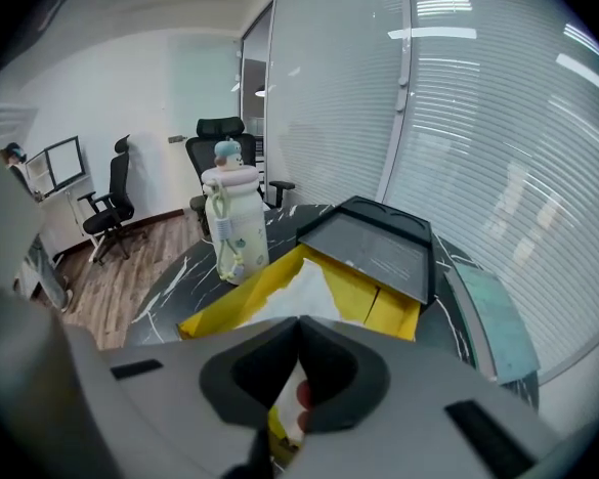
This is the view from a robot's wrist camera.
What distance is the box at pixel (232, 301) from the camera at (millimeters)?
168 millimeters
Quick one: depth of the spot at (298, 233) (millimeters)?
233 millimeters
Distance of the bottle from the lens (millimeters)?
167 millimeters
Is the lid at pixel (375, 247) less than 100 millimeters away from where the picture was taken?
No
